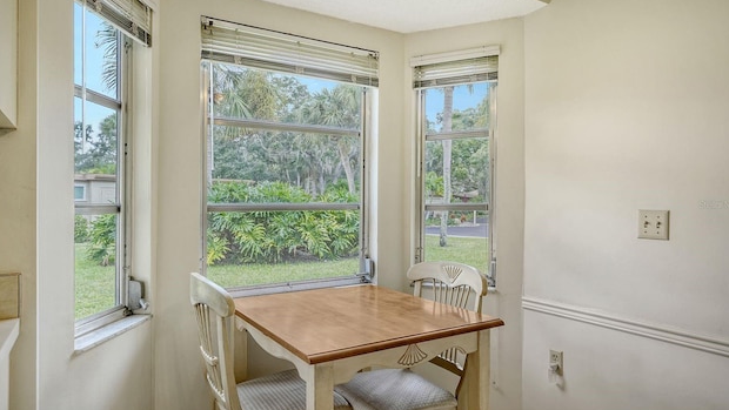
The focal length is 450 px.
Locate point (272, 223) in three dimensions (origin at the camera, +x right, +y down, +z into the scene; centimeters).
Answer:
(-50, 10, 248)

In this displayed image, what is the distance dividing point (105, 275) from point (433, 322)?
1.31 metres

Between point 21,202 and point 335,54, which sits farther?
point 335,54

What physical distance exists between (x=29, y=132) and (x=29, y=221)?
247 mm

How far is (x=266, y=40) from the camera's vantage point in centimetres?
234

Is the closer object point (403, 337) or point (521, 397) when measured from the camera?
point (403, 337)

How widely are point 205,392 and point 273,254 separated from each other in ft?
2.46

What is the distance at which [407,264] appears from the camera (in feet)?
9.19

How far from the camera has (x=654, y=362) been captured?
5.87 ft

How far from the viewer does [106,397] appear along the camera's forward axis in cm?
165

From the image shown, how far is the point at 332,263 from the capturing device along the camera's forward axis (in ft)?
8.82

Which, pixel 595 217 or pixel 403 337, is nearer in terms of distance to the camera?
pixel 403 337

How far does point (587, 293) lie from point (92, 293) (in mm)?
2052

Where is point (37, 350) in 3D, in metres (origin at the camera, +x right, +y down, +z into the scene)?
(-0.91, 0.41, 1.27)

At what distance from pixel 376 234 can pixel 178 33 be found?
1485 millimetres

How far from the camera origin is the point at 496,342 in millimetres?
2460

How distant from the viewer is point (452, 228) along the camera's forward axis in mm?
2706

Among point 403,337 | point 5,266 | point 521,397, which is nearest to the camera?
point 5,266

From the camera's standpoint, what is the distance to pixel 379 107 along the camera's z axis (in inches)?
107

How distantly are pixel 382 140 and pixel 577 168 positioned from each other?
1108 millimetres

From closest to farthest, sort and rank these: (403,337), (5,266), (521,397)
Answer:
(5,266)
(403,337)
(521,397)

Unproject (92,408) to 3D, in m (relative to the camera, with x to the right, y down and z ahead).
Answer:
(-0.93, 0.70, 1.56)

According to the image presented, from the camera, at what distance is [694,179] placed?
1679 mm
